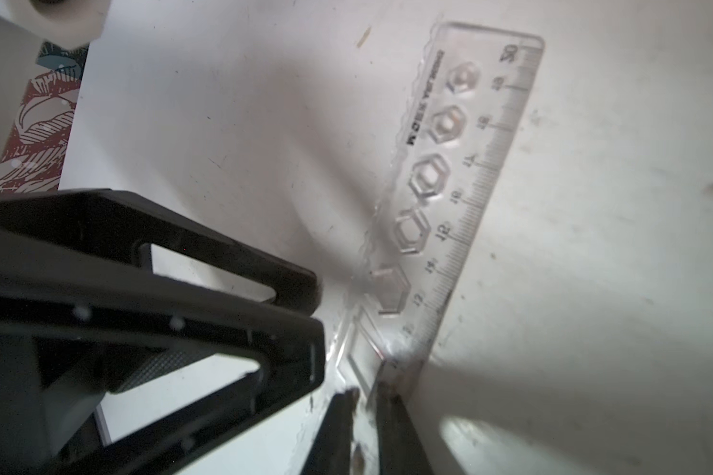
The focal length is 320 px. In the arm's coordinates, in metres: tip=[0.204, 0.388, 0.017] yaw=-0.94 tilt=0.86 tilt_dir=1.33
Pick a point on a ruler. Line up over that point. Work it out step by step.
Ruler: pixel (452, 179)
Spot straight below the gripper: (375, 402)
Gap right in the picture ≈ 0.029 m
Gap up in the picture ≈ 0.062 m
Picture right, in the arm's axes = (cos(yaw), sin(yaw)) = (cos(-0.94), sin(-0.94)) = (0.590, -0.808)
Picture up, in the arm's axes = (-sin(yaw), cos(yaw)) = (0.808, 0.590)
Move = gap right * picture right + gap up * picture up = 0.029 * (0.590, -0.808) + 0.062 * (0.808, 0.590) = (0.067, 0.013) m
Target = tip + move = (0.204, 0.388) + (0.067, 0.013) = (0.271, 0.401) m
Length of the move = sqrt(0.067^2 + 0.013^2) = 0.068 m
Lined up to begin with (within 0.02 m)? 0.068 >= 0.02, so no
